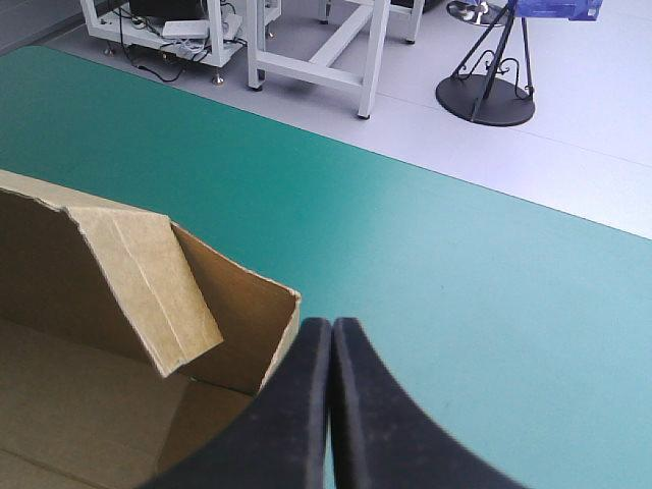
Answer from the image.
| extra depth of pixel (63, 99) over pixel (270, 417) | 737 mm |
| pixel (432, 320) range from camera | 545 mm |
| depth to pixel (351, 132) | 2161 mm |
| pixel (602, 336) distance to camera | 546 mm |
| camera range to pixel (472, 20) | 3148 mm |
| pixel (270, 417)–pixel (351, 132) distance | 2127 mm |
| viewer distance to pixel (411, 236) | 638 mm |
